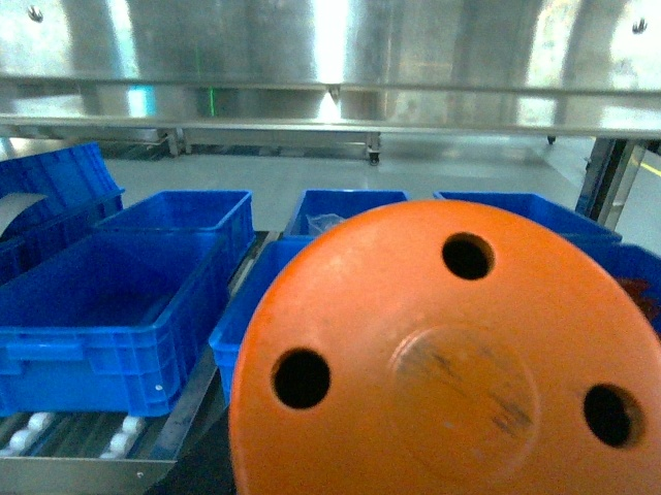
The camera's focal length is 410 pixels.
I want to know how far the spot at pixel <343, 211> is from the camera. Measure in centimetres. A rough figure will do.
139 centimetres.
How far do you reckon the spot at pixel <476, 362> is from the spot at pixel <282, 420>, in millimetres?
35 millimetres.
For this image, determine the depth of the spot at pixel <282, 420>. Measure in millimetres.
72 millimetres.
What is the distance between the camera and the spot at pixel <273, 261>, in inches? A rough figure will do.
36 inches.
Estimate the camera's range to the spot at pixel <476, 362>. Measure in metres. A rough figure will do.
0.07 metres.
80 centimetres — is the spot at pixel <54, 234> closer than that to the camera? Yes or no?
No.
